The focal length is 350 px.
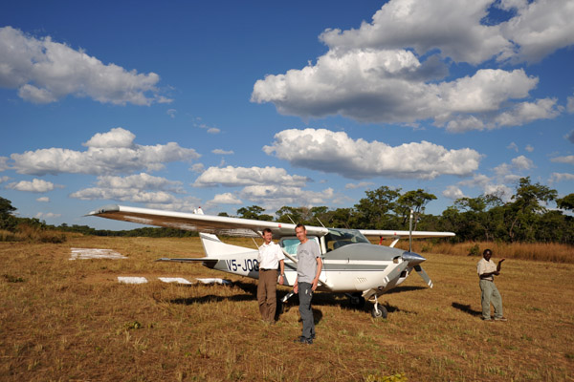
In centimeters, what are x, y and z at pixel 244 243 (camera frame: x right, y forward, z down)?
(-487, 4003, 597)

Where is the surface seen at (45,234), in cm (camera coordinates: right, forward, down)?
(-2085, 3019, 376)

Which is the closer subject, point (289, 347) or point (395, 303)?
point (289, 347)

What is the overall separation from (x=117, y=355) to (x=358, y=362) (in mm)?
3449

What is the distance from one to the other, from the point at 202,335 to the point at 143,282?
6367 millimetres

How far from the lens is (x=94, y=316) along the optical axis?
22.9ft

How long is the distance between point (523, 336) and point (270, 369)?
527cm

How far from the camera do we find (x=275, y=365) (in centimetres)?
484

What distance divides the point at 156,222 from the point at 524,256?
22.8 metres

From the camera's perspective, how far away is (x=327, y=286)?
8.40m

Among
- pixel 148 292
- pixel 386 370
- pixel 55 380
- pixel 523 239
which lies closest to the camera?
pixel 55 380

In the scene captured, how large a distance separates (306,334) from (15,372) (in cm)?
397

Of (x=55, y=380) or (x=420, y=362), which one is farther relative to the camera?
(x=420, y=362)

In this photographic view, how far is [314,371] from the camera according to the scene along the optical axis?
4.64 m

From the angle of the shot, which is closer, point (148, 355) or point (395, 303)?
point (148, 355)

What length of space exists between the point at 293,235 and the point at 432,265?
1303cm

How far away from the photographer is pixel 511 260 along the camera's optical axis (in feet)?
70.8

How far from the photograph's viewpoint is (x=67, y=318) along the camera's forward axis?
6.71 metres

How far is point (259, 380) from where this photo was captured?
4.33m

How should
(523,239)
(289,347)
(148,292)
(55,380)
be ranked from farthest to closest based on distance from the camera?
1. (523,239)
2. (148,292)
3. (289,347)
4. (55,380)

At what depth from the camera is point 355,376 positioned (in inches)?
179

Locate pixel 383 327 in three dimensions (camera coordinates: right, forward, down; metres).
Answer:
(2.01, 7.32, 2.85)

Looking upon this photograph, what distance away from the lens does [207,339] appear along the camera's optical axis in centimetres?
584
